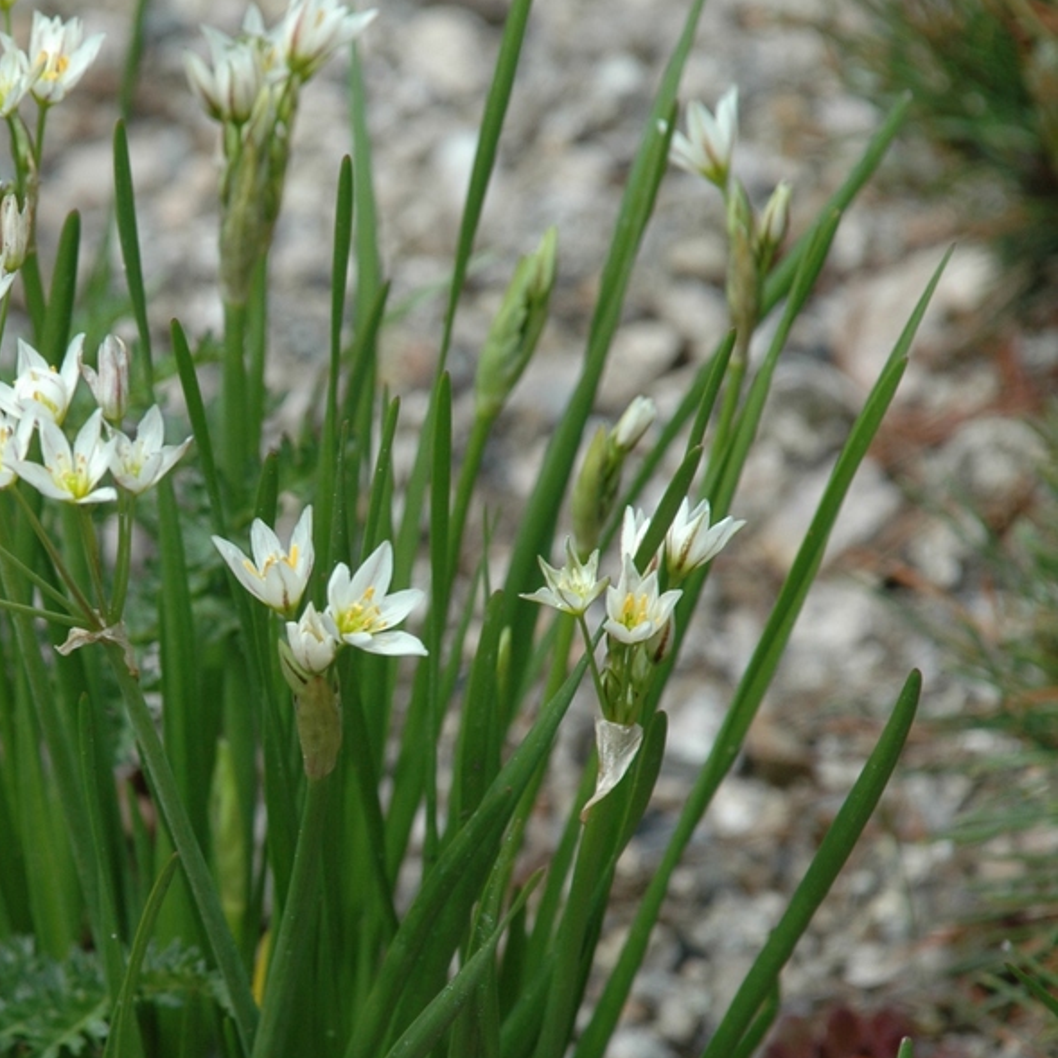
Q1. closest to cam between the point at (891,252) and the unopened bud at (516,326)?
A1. the unopened bud at (516,326)

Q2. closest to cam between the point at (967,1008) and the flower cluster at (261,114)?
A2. the flower cluster at (261,114)

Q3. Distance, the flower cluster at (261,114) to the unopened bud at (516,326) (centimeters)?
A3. around 6.5 centimeters

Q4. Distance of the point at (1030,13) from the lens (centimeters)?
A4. around 80.4 centimeters

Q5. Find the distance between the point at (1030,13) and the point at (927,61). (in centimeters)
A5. around 5.0 centimeters

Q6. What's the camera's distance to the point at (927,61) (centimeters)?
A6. around 85.1 centimeters

